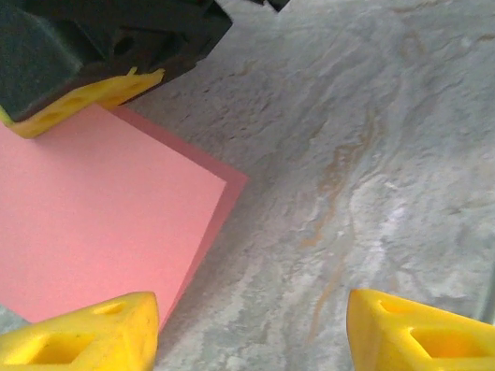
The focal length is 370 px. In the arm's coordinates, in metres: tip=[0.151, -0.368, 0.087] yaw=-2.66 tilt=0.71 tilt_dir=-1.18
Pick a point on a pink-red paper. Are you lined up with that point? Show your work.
Pink-red paper: pixel (101, 209)
Where the gripper would land if it went straight down: (239, 294)
Gap right in the picture ~ -0.047 m
Gap up in the picture ~ 0.029 m
Picture right, in the arm's axes = (cos(yaw), sin(yaw)) = (cos(-2.66), sin(-2.66)) = (-0.886, -0.463)
Picture up, in the arm's axes = (-sin(yaw), cos(yaw)) = (0.463, -0.886)
Move = gap right * picture right + gap up * picture up = -0.047 * (-0.886, -0.463) + 0.029 * (0.463, -0.886) = (0.055, -0.004) m
Goal = tip + move = (0.151, -0.368) + (0.055, -0.004) = (0.206, -0.372) m
Length of the move = sqrt(0.055**2 + (-0.004)**2) = 0.055 m
Lined up (within 0.02 m)? 0.055 >= 0.02, so no
